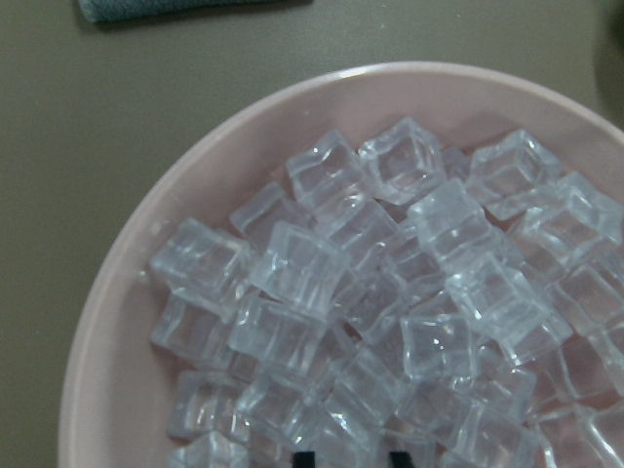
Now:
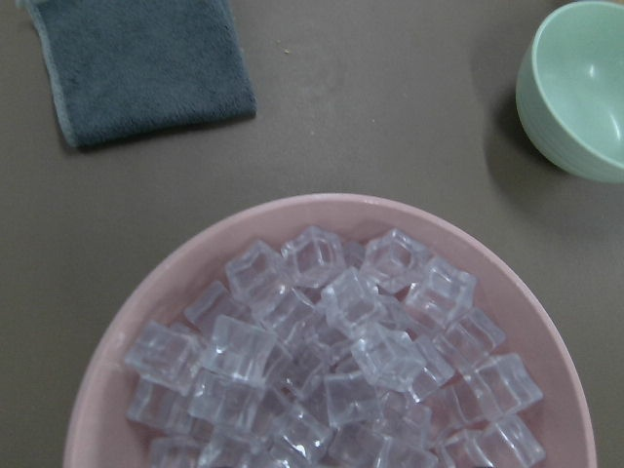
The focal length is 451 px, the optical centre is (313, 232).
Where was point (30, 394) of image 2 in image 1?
[36, 307]
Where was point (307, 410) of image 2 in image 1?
[377, 357]
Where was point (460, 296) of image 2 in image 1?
[598, 229]
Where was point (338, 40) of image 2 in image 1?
out of view
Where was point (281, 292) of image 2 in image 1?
[354, 204]
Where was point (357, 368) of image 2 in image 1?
[450, 309]
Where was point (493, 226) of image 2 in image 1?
hidden
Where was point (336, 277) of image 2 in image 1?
[432, 190]
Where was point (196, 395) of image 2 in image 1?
[239, 323]
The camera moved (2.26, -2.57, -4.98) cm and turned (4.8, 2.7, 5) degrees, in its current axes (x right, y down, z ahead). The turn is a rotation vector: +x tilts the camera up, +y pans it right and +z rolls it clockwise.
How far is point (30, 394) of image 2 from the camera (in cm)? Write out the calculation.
Same point in image 1: (36, 307)
Lens distortion: small
Corrected for the turn = (36, 307) rotated by (-4.8, -2.7, -5) degrees = (10, 376)
Parallax in x = 10 - 30 = -20 px
Pixels from centre = 10 - 313 = -303 px
Depth = (focal length * move right - pixels from centre * move ahead) / parallax = (451 * 2.26 - (-303) * (-4.98)) / (-20) = (1019.26 - 1508.94) / (-20) = -489.68 / (-20) = 24.5 cm
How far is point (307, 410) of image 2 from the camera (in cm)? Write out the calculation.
Same point in image 1: (377, 357)
Lens distortion: small
Corrected for the turn = (377, 357) rotated by (-4.8, -2.7, -5) degrees = (369, 392)
Parallax in x = 369 - 307 = 62 px
Pixels from centre = 369 - 313 = 56 px
Depth = (focal length * move right - pixels from centre * move ahead) / parallax = (451 * 2.26 - 56 * (-4.98)) / 62 = (1019.26 - (-278.88)) / 62 = 1298.14 / 62 = 20.9 cm
